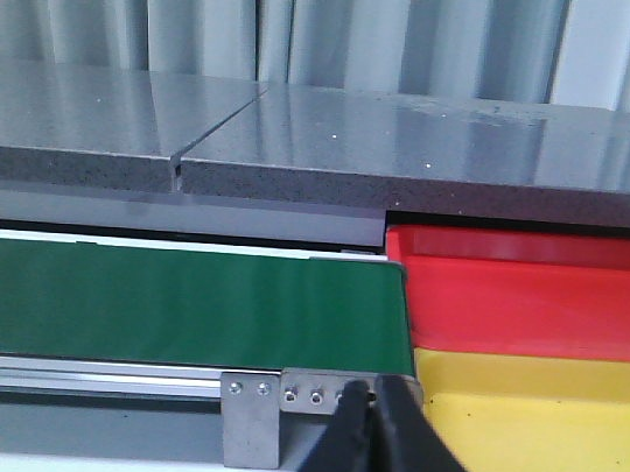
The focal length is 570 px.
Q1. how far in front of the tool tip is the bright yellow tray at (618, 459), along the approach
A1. Around 20.7 cm.

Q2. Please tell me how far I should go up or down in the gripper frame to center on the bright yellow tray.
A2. Down 17.5 cm.

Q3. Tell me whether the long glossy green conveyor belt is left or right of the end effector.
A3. Left.

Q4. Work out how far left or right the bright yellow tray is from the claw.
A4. Right 15.5 cm.

